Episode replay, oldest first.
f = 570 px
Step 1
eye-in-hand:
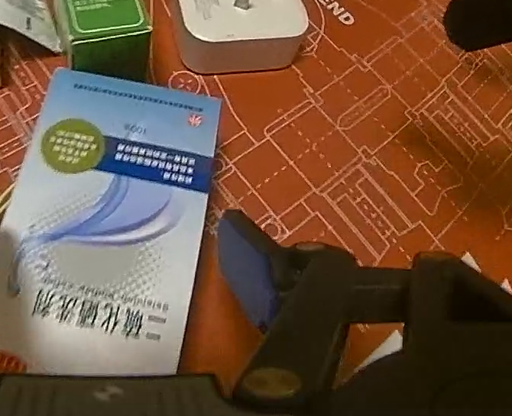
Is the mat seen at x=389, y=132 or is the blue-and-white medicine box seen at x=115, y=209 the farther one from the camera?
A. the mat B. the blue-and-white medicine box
A.
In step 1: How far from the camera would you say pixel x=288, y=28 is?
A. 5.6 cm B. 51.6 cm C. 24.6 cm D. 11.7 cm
C.
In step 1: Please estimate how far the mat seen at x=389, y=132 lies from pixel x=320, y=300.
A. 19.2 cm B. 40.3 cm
A.
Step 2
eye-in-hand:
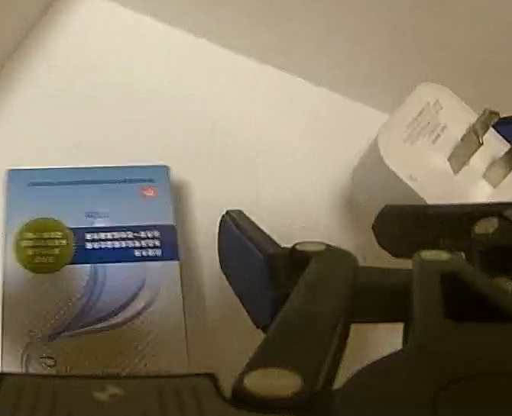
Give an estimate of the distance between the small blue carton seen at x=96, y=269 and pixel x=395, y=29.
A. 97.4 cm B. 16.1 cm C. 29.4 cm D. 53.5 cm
B.
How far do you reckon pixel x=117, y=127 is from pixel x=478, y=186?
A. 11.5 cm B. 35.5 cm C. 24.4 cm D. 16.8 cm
D.
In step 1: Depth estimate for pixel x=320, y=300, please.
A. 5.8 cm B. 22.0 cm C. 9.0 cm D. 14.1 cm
C.
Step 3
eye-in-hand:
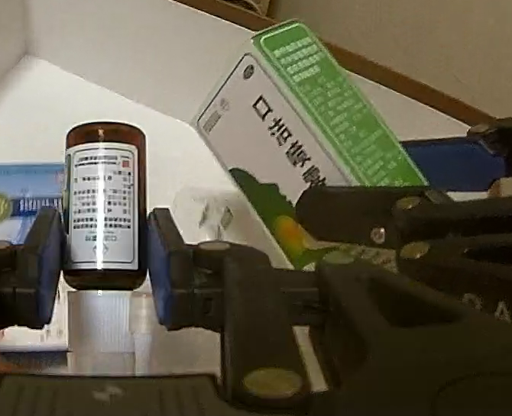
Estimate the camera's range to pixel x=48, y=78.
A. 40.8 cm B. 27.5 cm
A.
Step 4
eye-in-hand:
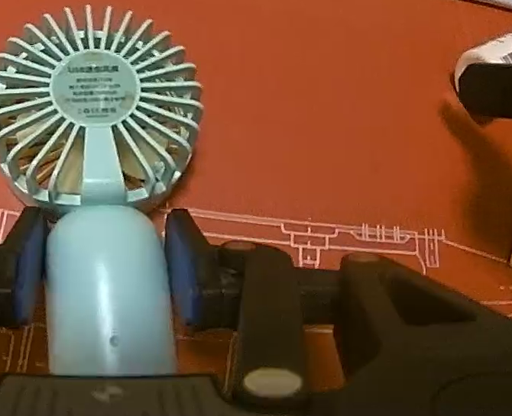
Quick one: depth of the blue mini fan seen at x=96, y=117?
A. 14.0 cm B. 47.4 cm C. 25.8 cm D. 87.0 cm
A.
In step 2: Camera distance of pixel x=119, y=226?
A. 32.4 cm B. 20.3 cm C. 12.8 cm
B.
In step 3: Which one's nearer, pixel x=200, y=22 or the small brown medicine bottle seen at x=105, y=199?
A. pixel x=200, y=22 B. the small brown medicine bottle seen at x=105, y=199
B.
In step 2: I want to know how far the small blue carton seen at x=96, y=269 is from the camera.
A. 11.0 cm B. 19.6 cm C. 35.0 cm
B.
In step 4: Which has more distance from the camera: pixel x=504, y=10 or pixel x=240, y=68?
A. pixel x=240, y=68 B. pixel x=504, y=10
B.
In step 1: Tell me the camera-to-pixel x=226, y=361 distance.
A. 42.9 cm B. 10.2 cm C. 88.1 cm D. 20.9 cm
D.
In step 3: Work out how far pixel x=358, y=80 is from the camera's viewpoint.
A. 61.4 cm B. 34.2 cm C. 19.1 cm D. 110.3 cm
B.
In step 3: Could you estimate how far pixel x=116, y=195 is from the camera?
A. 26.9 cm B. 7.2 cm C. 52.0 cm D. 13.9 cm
D.
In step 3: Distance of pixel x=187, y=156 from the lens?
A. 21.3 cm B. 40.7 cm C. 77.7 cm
B.
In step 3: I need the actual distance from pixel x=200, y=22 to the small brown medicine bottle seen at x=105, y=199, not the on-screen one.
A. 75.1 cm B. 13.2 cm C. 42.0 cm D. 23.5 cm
D.
